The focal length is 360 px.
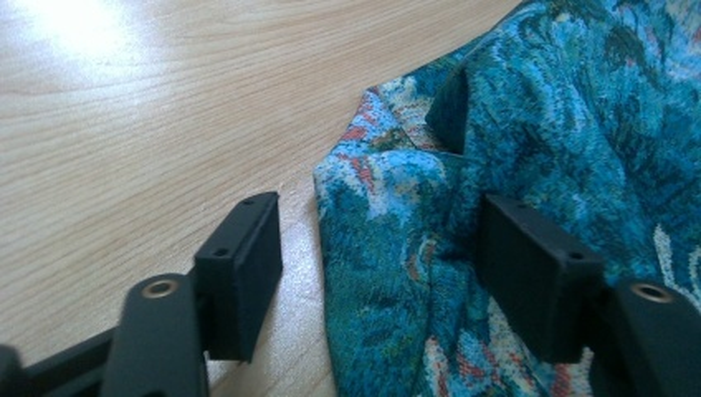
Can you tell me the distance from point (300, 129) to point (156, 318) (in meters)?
0.092

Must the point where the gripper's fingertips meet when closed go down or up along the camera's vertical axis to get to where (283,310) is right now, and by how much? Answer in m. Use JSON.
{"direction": "down", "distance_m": 0.024}

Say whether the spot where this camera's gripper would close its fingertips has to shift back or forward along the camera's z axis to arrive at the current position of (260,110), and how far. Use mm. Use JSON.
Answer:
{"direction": "forward", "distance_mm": 26}

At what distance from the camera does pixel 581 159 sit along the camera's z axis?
10.1 centimetres

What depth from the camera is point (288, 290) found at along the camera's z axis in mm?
104

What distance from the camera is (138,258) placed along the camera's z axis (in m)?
0.101

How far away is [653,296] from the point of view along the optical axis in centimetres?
6.2

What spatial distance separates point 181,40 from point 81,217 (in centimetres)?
8.9

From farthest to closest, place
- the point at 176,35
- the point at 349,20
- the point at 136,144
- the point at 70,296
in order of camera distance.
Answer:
the point at 349,20, the point at 176,35, the point at 136,144, the point at 70,296

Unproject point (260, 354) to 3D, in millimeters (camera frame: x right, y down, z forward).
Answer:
(-23, 41, 93)

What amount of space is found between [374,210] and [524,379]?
5.1 centimetres

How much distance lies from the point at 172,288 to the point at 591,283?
0.077 m

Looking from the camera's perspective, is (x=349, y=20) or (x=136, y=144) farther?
(x=349, y=20)

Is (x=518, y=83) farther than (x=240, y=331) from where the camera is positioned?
Yes

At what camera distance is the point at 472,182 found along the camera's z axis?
91 mm

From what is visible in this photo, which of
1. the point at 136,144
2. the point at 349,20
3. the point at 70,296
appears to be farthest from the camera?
the point at 349,20

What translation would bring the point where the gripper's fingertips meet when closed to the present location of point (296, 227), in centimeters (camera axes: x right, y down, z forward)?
(-2.7, 0.2, 0.1)

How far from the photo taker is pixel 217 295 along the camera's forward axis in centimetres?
6.7

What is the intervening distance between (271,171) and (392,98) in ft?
0.182

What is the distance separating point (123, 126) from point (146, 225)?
4.2 cm

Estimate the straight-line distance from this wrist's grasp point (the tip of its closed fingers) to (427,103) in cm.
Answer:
5.5

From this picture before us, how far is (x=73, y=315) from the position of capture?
0.091 m

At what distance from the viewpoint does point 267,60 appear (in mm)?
156

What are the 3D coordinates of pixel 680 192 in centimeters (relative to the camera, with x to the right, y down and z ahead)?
(10.0, -0.2, 10.8)

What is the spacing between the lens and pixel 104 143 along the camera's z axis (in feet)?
0.395

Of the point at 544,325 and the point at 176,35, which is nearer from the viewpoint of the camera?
the point at 544,325

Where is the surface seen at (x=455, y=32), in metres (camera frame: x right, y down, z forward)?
(0.057, -0.089, 0.192)
